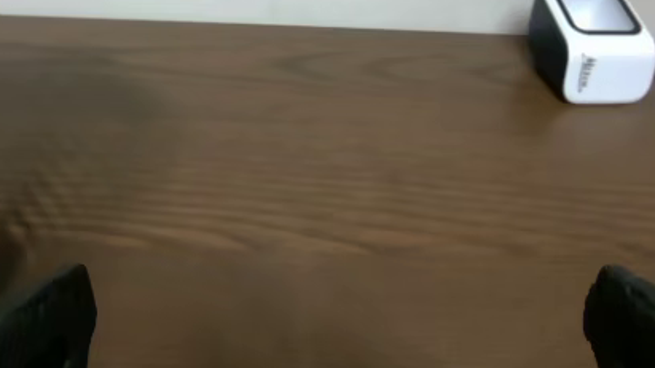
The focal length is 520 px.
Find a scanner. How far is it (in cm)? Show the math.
Pixel: (596, 39)
Endpoints: (526, 40), (654, 40)
Size in the image = 654 - 526 = 128 px
Physical size ≈ 11.8 cm
Depth = focal length × physical size / size in the image = 520 × 11.8 / 128 = 47.9 cm
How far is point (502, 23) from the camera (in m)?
0.612
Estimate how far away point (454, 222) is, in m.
0.343
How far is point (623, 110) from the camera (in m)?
0.481
